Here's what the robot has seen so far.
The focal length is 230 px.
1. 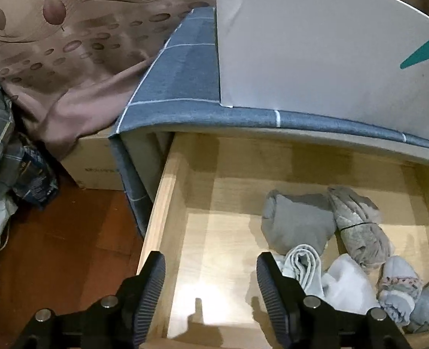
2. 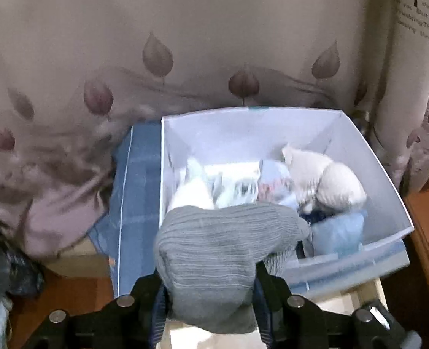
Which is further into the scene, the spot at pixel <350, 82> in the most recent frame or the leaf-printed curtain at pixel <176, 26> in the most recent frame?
The spot at pixel <350, 82> in the most recent frame.

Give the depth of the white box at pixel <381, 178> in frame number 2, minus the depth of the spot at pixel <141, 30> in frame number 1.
-17.7 centimeters.

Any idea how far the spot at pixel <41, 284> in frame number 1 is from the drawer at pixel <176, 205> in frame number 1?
62.5 centimeters.

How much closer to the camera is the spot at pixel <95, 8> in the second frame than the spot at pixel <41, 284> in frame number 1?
25.8 centimeters.

